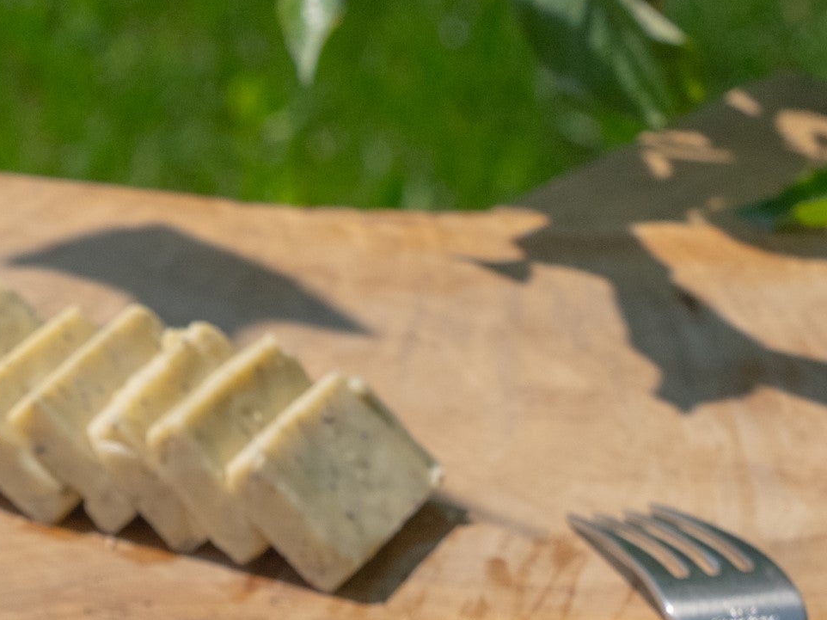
[request] What is the distance between the camera and the slice of cheese on board @ 144,411?
Options: 502.0 cm | 246.9 cm | 59.7 cm | 121.4 cm
[reply] 59.7 cm
[request] What is the distance between the camera and the sliced cheese @ 81,406?
Options: 60.3 cm | 100.2 cm
[reply] 60.3 cm
[request] What is the distance between the camera and point 213,446?
Options: 205.8 cm | 385.5 cm | 109.8 cm | 58.6 cm
[reply] 58.6 cm
[request] What is the distance between the camera and point 670,490?
Options: 19.9 cm | 60.6 cm | 34.8 cm
[reply] 60.6 cm
